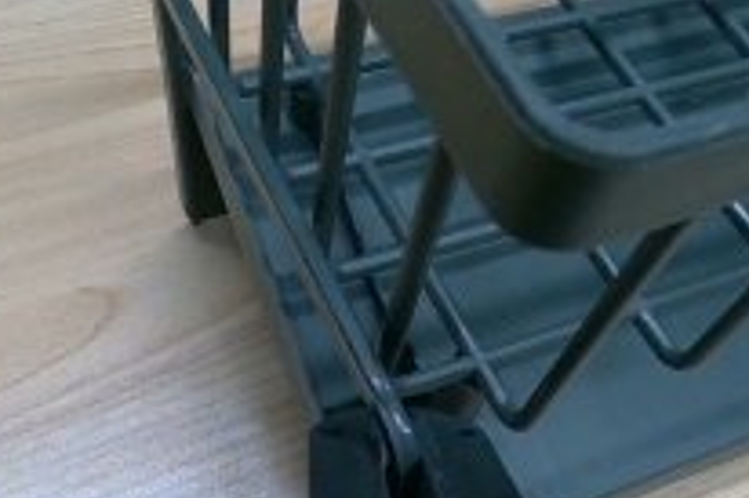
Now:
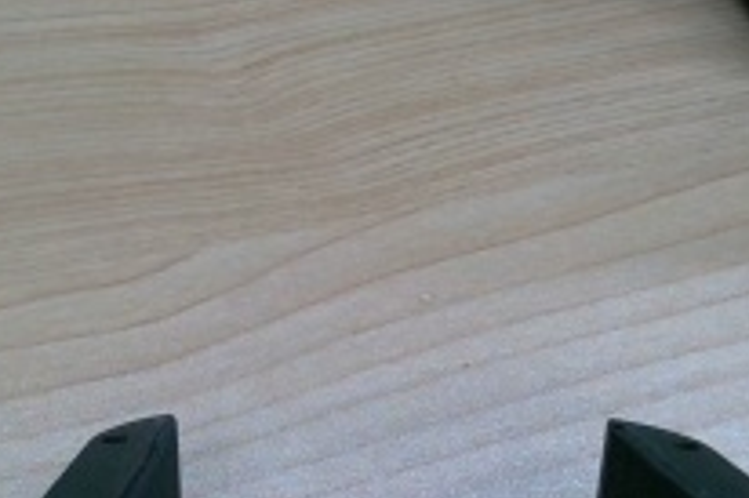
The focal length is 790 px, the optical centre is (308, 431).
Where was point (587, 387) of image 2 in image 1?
out of view
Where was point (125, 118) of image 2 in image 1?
out of view
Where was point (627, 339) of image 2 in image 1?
out of view
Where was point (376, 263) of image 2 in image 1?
out of view
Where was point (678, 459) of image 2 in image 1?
on the gripper
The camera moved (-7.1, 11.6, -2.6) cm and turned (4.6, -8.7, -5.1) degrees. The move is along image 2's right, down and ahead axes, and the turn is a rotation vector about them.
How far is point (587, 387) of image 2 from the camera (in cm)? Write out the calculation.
Match in image 1: out of view, so can't triangulate
Depth by eye ≈ 12.4 cm
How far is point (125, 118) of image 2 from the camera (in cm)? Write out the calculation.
Match in image 1: out of view, so can't triangulate
Depth by eye ≈ 15.7 cm
